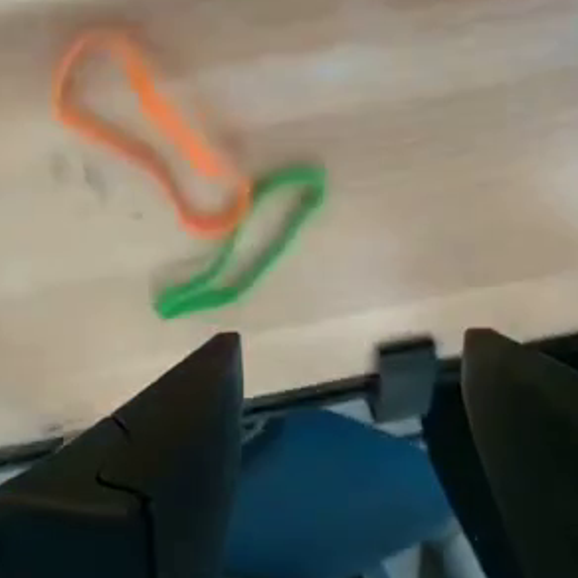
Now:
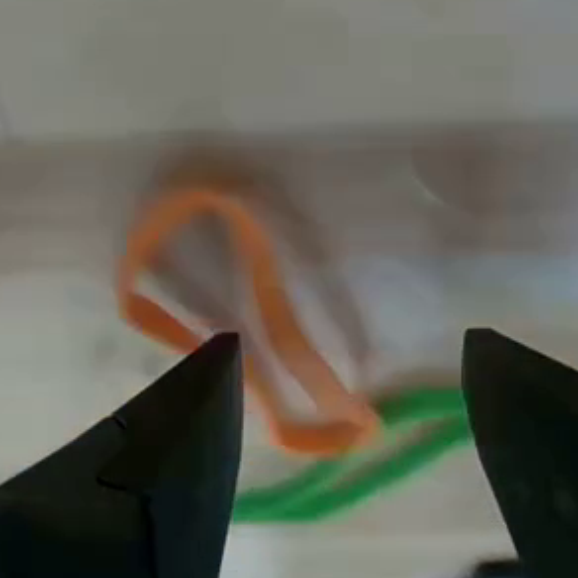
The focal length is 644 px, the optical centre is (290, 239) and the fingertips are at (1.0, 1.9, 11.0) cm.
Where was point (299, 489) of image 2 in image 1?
[215, 269]
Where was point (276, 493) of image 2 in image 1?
[198, 275]
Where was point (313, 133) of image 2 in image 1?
out of view
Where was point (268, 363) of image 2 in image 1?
[166, 159]
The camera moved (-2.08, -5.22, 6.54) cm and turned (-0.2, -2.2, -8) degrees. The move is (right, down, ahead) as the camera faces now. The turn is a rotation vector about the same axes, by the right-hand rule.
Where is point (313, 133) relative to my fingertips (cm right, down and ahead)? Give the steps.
Match in image 1: out of view, so can't triangulate
Estimated depth ≈ 9.4 cm
Right of the camera = (x − centre x) × depth / focal length = (313 − 290) × 9.4 / 644 = 0.3 cm
Down from the camera = (y − centre y) × depth / focal length = (133 − 239) × 9.4 / 644 = -1.5 cm
From the fingertips = (right, down, depth) − fingertips = (0.3, -1.5, 9.4) − (1.0, 1.9, 11.0) = (-0.7, -3.4, -1.6) cm
Between the fingers? no
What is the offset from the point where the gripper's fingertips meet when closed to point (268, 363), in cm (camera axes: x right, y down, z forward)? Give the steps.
Match in image 1: (166, 159)
Lens distortion: small
Corrected for the turn = (166, 159) rotated by (0.2, 2.2, 8) degrees = (204, 143)
Parallax in y = 143 − 363 = -220 px
Pixels from centre = 143 − 239 = -96 px
Depth = (focal length × move down − pixels from centre × move ahead) / parallax = (644 × (-5.22) − (-96) × 6.54) / (-220) = (-3361.68 − (-627.84)) / (-220) = -2733.84 / (-220) = 12.4 cm
Right of the camera = (x − centre x) × depth / focal length = (268 − 290) × 12.4 / 644 = -0.4 cm
Down from the camera = (y − centre y) × depth / focal length = (363 − 239) × 12.4 / 644 = 2.4 cm
From the fingertips = (right, down, depth) − fingertips = (-0.4, 2.4, 12.4) − (1.0, 1.9, 11.0) = (-1.4, 0.5, 1.4) cm
Between the fingers? maybe
